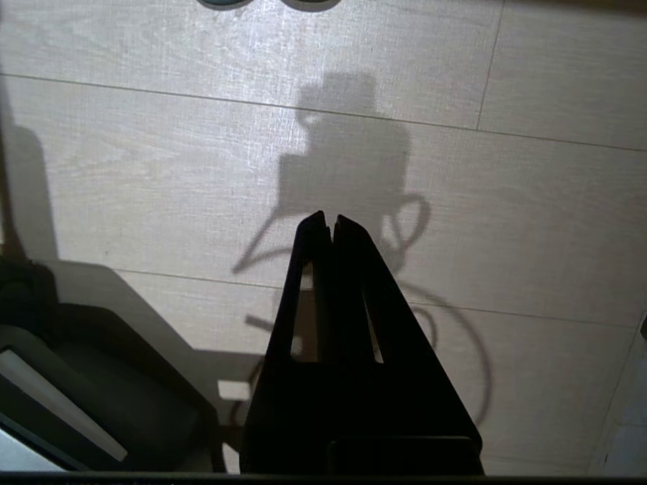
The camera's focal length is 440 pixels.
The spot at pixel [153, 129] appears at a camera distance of 440 millimeters.
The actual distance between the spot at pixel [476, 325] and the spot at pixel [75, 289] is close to 465 millimeters.
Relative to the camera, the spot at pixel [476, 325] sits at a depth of 515 millimeters.
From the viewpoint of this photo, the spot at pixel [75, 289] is 482 millimeters away.
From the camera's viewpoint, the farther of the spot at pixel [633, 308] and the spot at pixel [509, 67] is the spot at pixel [633, 308].
